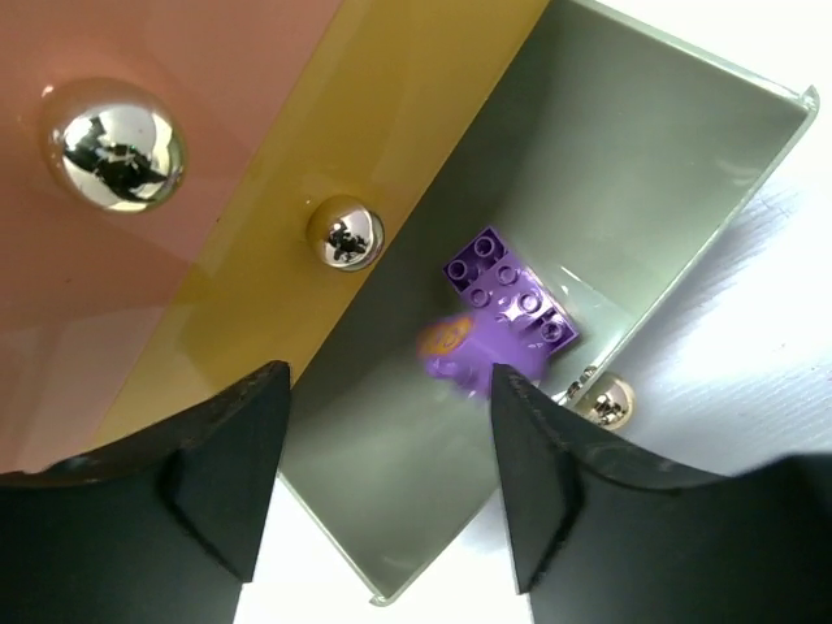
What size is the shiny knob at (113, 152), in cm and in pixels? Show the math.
Real size ~ 2.3 cm
Opposite edges: (113, 79), (113, 212)
Size in the image = 212 - 79 = 133 px
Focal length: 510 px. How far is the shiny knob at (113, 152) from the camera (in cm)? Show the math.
Depth = focal length * real size / size in the image = 510 * 2.3 / 133 = 8.8 cm
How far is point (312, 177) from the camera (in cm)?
13.8
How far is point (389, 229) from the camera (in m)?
0.178
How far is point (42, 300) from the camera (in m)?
0.104
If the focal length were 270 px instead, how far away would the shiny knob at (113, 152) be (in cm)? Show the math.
Depth = focal length * real size / size in the image = 270 * 2.3 / 133 = 4.7 cm
